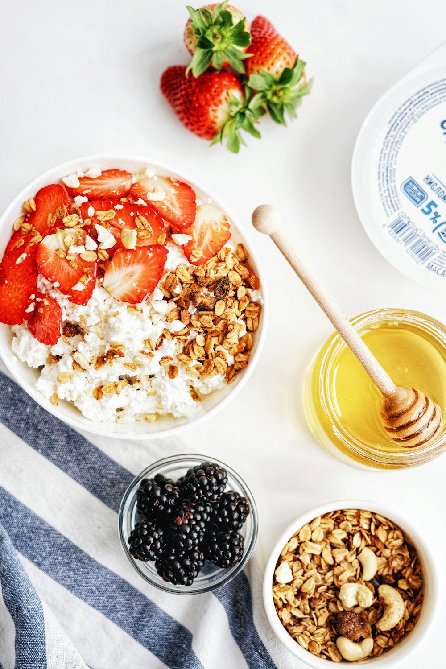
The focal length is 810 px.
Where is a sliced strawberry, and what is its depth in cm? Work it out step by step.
Pixel: (128, 221)
Endpoints: (81, 206), (167, 234)
Size in pixels = √((167 − 81)² + (234 − 206)²) = 90 px
True size ≈ 4.7 cm
Depth = focal length × true size ÷ size in pixels = 810 × 4.7 ÷ 90 = 42.3 cm
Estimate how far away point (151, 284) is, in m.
0.417
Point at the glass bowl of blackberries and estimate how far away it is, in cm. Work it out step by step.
Pixel: (187, 524)
Endpoints: (159, 460), (215, 587)
Size in pixels = √((215 − 159)² + (587 − 460)²) = 139 px
True size ≈ 7.7 cm
Depth = focal length × true size ÷ size in pixels = 810 × 7.7 ÷ 139 = 44.9 cm
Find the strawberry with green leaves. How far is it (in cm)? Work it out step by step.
Pixel: (274, 72)
Endpoints: (259, 16), (285, 124)
Size in pixels = √((285 − 259)² + (124 − 16)²) = 111 px
True size ≈ 6.4 cm
Depth = focal length × true size ÷ size in pixels = 810 × 6.4 ÷ 111 = 46.7 cm
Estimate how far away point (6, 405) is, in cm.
48.7
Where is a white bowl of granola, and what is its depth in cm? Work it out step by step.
Pixel: (344, 579)
Endpoints: (263, 592), (436, 580)
Size in pixels = √((436 − 263)² + (592 − 580)²) = 173 px
True size ≈ 10.1 cm
Depth = focal length × true size ÷ size in pixels = 810 × 10.1 ÷ 173 = 47.3 cm
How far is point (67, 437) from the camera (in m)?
0.489
